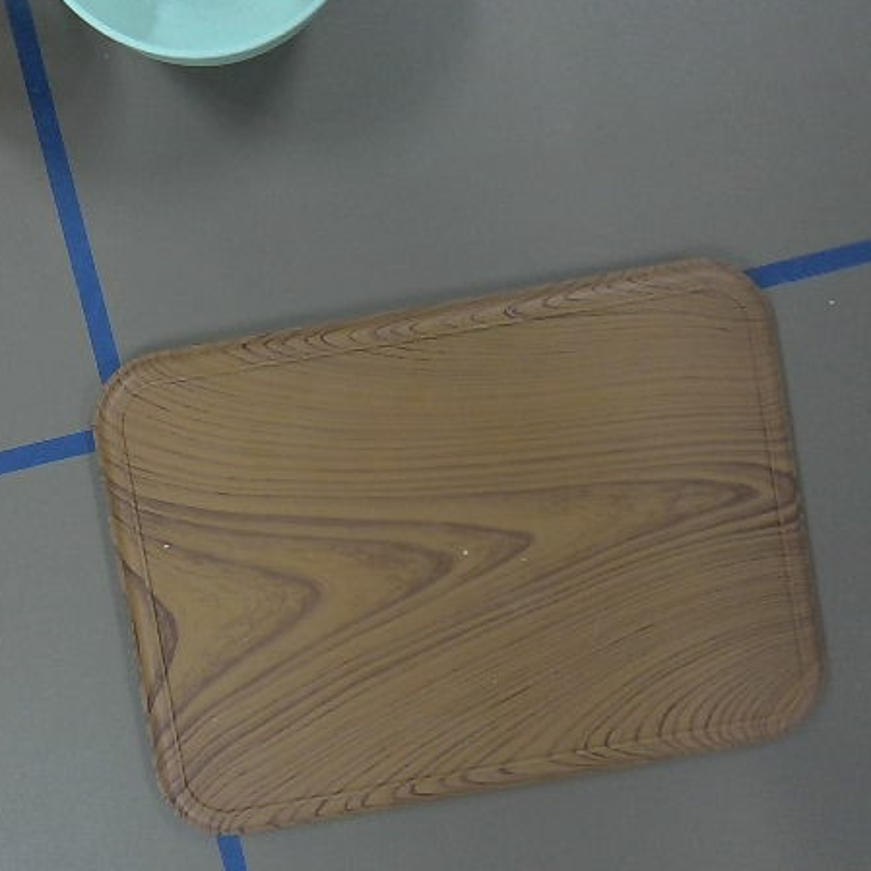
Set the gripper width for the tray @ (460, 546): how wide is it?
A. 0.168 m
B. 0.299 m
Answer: B
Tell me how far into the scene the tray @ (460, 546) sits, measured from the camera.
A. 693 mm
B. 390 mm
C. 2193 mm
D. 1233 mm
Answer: B
